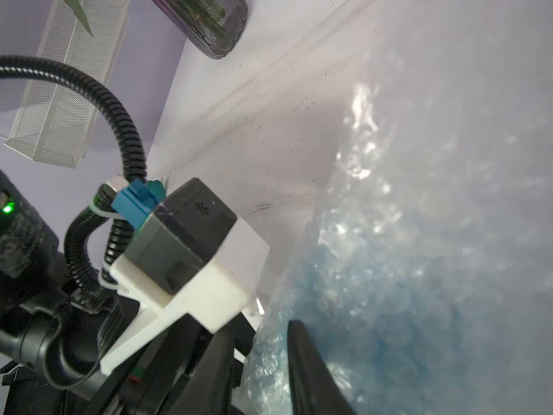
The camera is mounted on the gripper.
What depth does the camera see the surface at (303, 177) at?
22cm
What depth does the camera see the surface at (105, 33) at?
38cm
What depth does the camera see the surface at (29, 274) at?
10cm
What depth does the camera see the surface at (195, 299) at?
8cm
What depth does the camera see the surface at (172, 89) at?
55cm
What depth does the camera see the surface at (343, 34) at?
23cm
